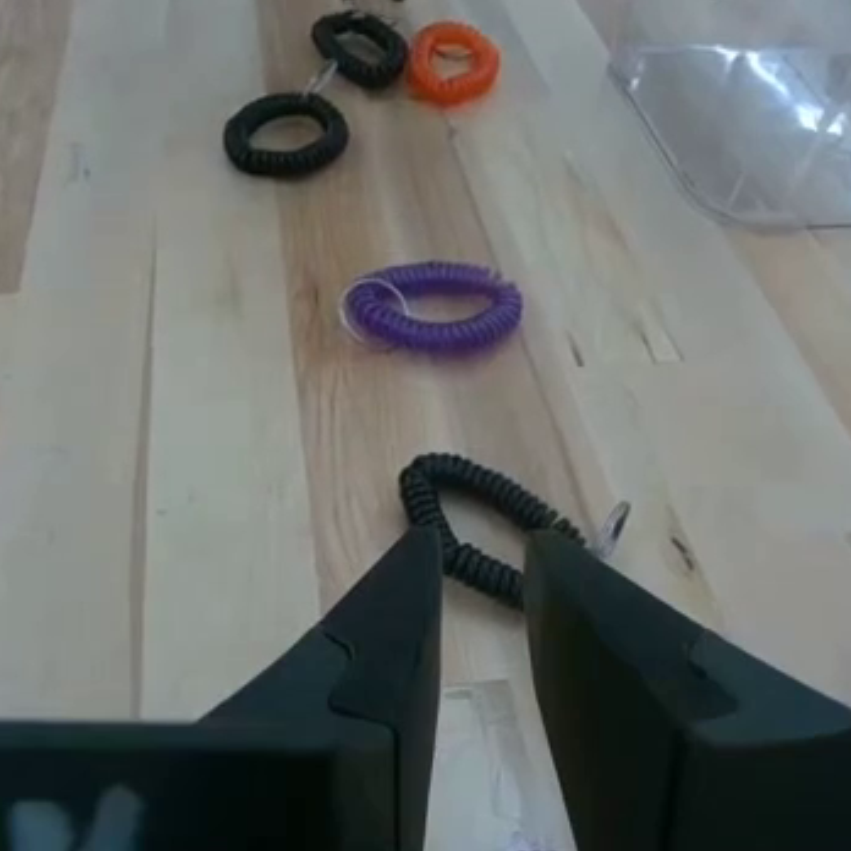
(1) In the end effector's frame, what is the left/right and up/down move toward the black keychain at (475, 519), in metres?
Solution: You'd move 0.007 m to the right and 0.047 m down.
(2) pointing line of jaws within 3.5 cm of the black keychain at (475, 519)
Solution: nope
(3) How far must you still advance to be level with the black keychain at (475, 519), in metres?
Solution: Around 0.102 m to go.
